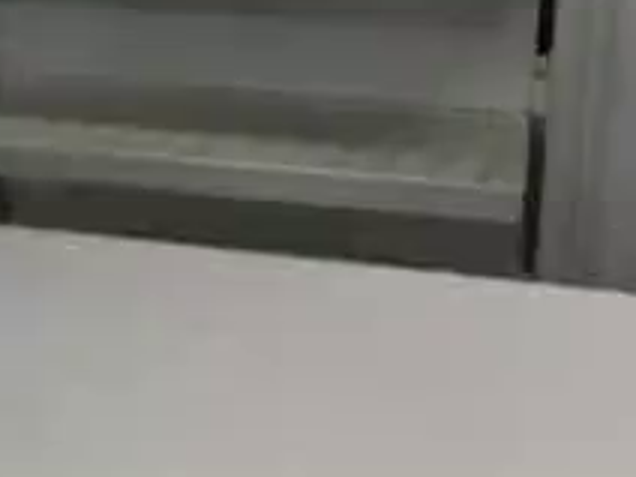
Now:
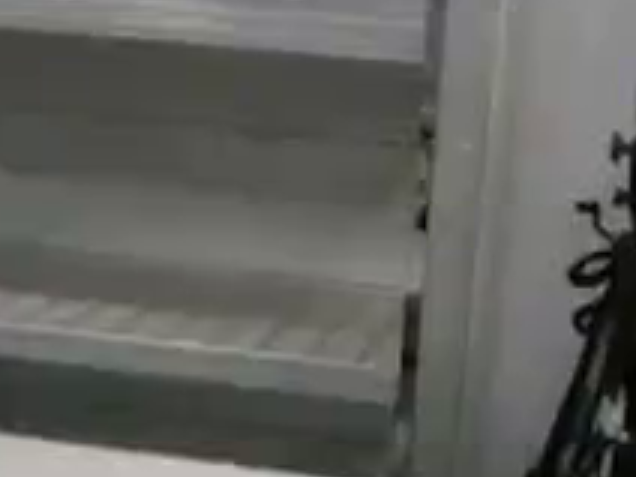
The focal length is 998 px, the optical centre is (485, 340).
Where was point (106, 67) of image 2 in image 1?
out of view
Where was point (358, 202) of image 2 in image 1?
[465, 22]
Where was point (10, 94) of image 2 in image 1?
out of view
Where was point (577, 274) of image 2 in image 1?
out of view
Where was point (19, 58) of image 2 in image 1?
out of view
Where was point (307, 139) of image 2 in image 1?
out of view
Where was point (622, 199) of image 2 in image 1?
out of view
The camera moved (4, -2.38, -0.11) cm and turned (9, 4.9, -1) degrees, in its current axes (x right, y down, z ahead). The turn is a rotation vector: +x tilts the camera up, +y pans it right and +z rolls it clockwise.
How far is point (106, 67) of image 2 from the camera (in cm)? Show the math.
In image 1: out of view, so can't triangulate
Depth by eye ≈ 141.1 cm
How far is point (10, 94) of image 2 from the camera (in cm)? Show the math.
In image 1: out of view, so can't triangulate
Depth by eye ≈ 143.4 cm
